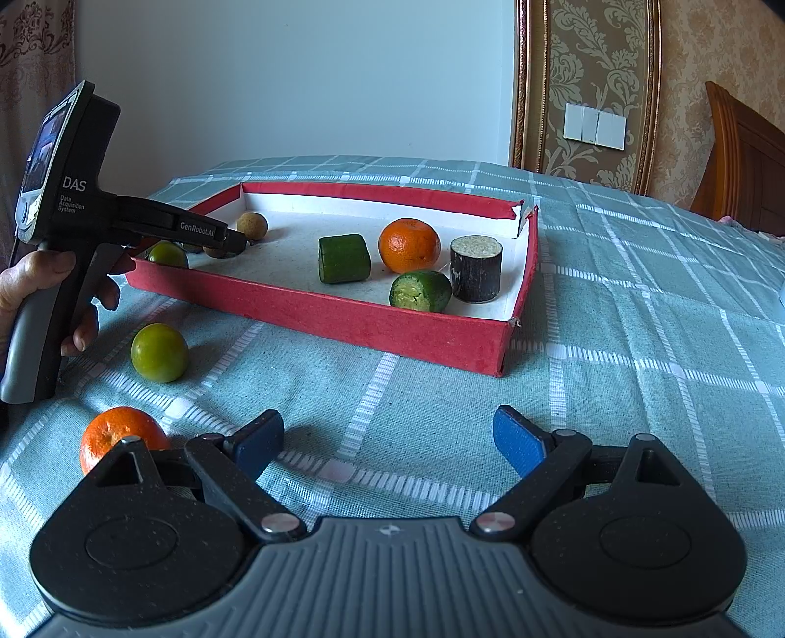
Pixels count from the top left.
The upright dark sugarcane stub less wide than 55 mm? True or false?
True
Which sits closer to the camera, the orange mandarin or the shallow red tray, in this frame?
The shallow red tray
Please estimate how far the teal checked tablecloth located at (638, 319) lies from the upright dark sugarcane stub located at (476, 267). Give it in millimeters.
131 mm
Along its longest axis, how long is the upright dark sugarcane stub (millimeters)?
47 mm
